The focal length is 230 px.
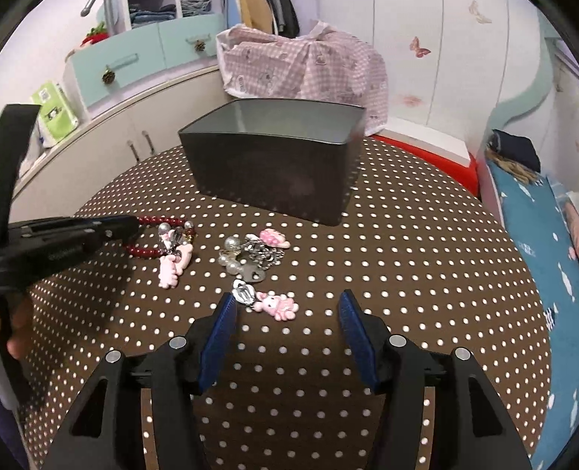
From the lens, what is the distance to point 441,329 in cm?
11.2

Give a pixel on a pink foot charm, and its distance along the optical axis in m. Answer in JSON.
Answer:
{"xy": [170, 270], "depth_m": 0.146}

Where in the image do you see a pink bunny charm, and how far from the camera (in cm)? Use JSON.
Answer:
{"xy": [278, 306], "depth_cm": 12.9}

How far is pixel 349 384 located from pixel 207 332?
7.8 cm

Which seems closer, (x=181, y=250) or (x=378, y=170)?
(x=181, y=250)

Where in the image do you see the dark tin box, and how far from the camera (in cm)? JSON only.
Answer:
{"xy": [275, 168], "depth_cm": 15.7}

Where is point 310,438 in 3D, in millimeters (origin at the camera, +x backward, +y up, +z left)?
(-81, -101, -11)

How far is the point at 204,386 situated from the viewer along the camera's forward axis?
60 millimetres

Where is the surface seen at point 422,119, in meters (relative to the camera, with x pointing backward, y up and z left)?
(-1.122, 0.723, -0.827)

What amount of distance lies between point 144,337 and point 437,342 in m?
0.19

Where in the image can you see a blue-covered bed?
(543, 236)

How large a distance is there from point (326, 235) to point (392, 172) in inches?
4.65

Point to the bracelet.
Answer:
[160,221]

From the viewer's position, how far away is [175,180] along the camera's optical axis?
24.1cm

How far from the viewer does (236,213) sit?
19.3cm

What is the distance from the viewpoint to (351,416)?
8.7 cm

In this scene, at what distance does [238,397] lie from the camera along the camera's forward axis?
0.10 m

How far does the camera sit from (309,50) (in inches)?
23.12

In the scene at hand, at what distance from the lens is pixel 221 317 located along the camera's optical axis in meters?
0.09

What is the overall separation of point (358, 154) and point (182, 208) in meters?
0.17

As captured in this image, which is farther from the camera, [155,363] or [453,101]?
[453,101]

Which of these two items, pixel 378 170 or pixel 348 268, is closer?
pixel 348 268
